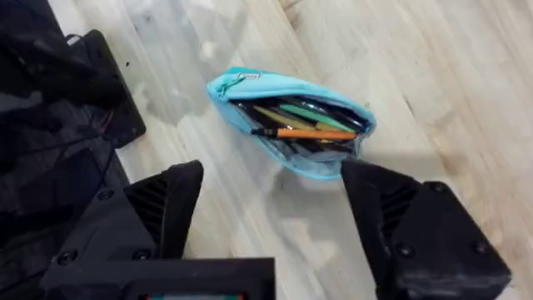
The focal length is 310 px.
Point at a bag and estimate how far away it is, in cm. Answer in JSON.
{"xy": [249, 83], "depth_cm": 38.5}
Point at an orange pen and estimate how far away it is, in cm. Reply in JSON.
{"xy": [321, 132], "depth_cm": 39.1}
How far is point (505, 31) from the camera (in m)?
0.391
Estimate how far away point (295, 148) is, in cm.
40.6
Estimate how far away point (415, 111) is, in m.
0.417
